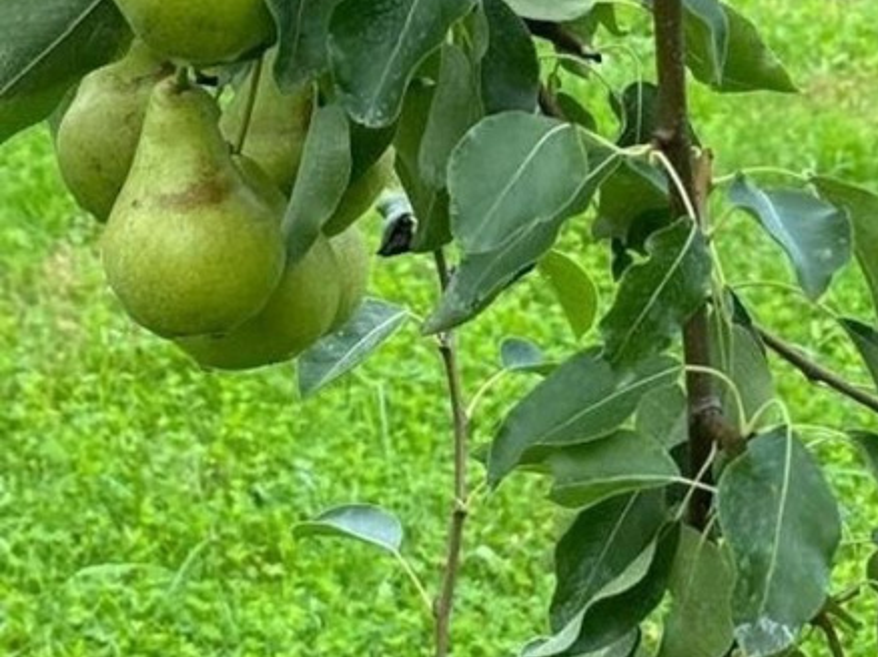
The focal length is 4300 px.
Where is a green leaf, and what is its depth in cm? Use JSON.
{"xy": [778, 539], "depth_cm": 133.9}
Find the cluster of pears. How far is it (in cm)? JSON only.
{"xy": [173, 123], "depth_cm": 144.3}
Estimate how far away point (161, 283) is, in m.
1.441
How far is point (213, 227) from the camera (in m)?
1.445
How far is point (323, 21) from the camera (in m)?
1.382
